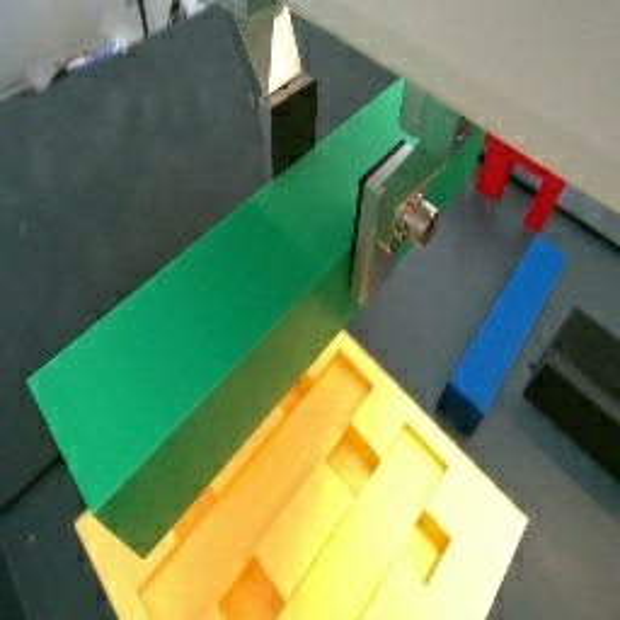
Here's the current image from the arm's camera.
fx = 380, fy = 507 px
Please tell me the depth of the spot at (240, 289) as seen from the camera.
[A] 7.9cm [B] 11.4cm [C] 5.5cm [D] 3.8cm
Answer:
[B] 11.4cm
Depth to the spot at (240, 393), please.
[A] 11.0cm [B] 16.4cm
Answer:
[A] 11.0cm
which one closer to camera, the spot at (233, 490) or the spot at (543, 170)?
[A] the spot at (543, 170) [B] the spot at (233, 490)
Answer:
[B] the spot at (233, 490)
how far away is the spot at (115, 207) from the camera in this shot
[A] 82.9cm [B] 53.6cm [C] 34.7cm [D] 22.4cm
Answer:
[C] 34.7cm
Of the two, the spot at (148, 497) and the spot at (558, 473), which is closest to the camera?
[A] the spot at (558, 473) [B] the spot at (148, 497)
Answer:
[B] the spot at (148, 497)
